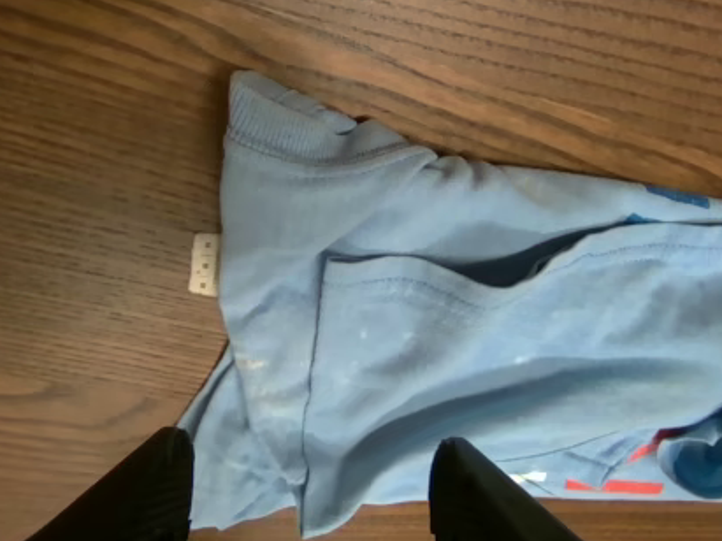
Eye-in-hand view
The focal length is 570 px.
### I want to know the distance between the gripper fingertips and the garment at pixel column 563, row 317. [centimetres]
~16.7 cm

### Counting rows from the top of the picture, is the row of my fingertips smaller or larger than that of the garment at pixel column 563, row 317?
larger

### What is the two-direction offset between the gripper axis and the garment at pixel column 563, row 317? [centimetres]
right by 10.0 cm / down by 5.0 cm

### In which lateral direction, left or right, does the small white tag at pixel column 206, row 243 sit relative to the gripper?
left

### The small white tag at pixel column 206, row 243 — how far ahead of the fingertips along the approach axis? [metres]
~0.121 m

